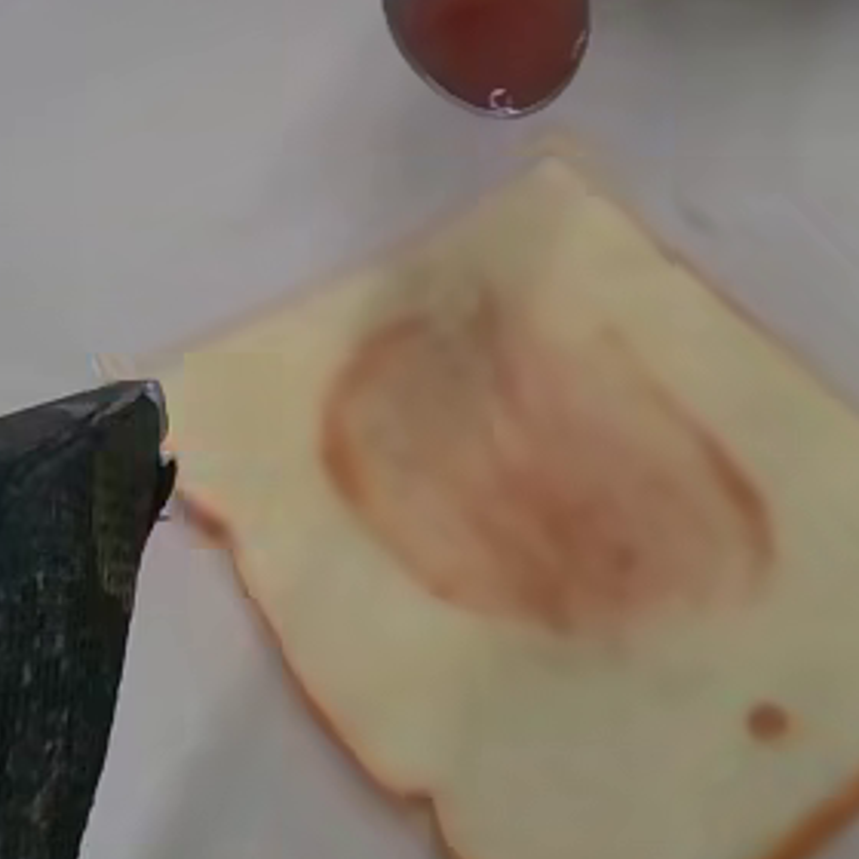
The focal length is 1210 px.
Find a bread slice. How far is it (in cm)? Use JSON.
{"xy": [590, 572], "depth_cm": 20.4}
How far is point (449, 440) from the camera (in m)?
0.225
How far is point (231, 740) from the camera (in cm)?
19.8
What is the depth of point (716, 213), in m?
0.274
